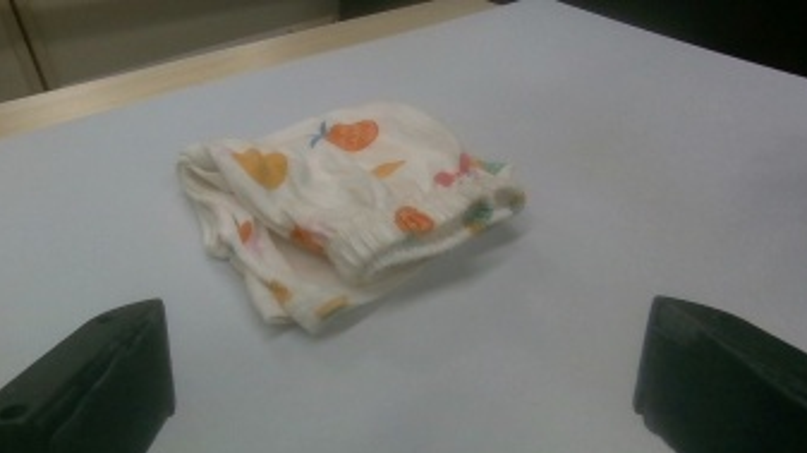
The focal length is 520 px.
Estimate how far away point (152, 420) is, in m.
0.086
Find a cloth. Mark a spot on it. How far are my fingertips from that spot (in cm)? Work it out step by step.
Where the fingertips would meet: pixel (394, 322), depth ≈ 11.4 cm
Cloth: pixel (334, 200), depth ≈ 23.6 cm
Forward = object depth − fingertip depth = 23.6 − 11.4 = 12.2 cm
Right of the fingertips ≈ -1.7 cm
Down from the fingertips ≈ -4.7 cm
Total distance = √(forward² + right² + down²) = √(12.2² + (-1.7)² + (-4.7)²) = 13.2 cm
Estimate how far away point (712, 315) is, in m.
0.082
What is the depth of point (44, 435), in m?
0.060
